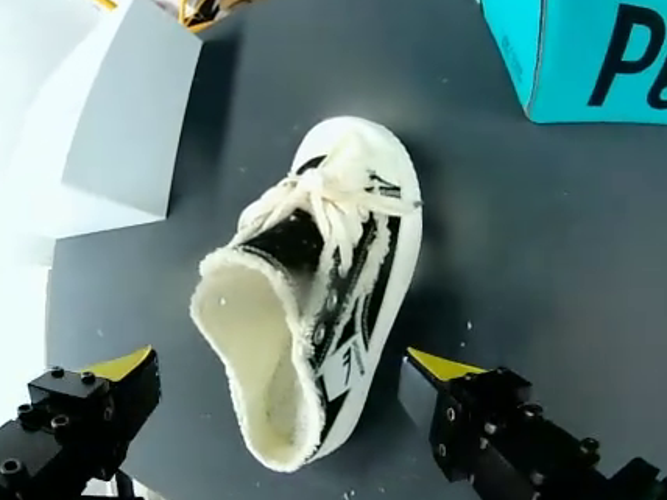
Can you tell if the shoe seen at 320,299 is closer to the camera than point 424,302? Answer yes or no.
Yes
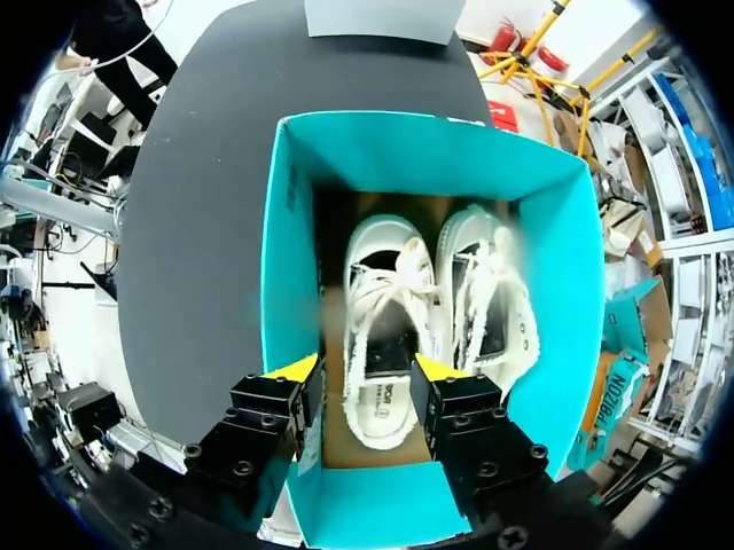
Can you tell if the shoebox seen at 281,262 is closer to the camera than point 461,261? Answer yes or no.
Yes
